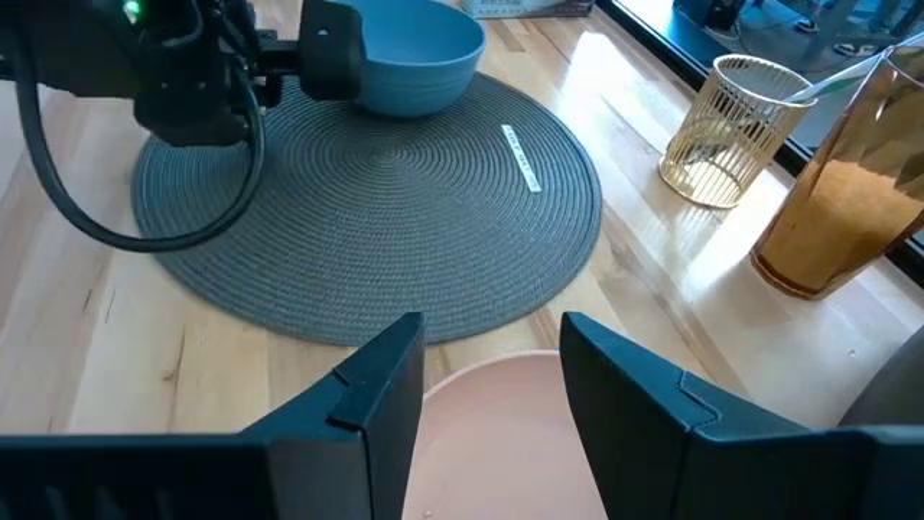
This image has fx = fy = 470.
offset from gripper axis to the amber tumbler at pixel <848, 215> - 23.5 cm to the right; 2.2 cm down
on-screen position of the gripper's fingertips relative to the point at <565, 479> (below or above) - above
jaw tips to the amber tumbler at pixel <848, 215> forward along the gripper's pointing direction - 19.0 cm
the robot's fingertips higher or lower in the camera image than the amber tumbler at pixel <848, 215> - lower
